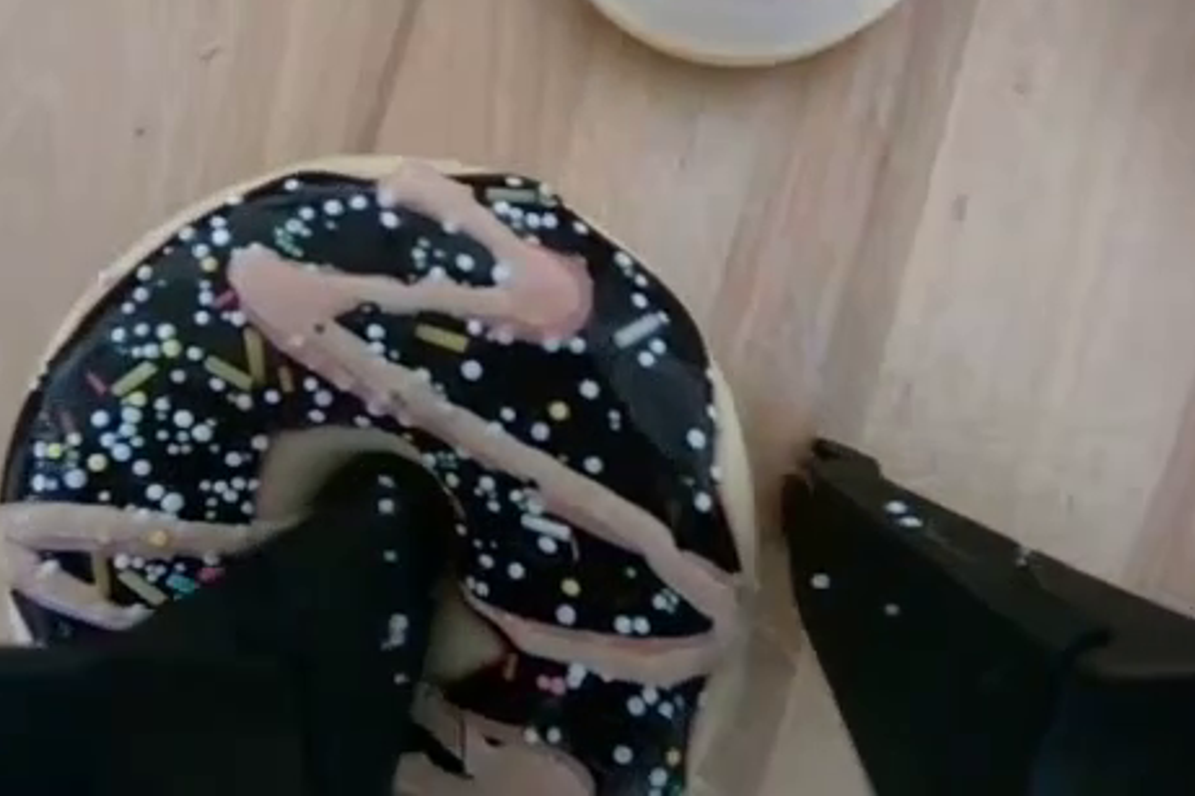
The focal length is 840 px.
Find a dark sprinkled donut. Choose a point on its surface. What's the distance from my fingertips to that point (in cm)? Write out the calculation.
Where the fingertips would meet: pixel (612, 475), depth ≈ 10.9 cm
Dark sprinkled donut: pixel (553, 410), depth ≈ 7.4 cm
Ahead = object depth − fingertip depth = 7.4 − 10.9 = -3.5 cm
Right of the fingertips ≈ -0.9 cm
Down from the fingertips ≈ -1.2 cm
Total distance = √(ahead² + right² + down²) = √((-3.5)² + (-0.9)² + (-1.2)²) = 3.8 cm
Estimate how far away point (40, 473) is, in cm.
7.8
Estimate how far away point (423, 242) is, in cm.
7.4
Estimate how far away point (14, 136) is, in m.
0.090
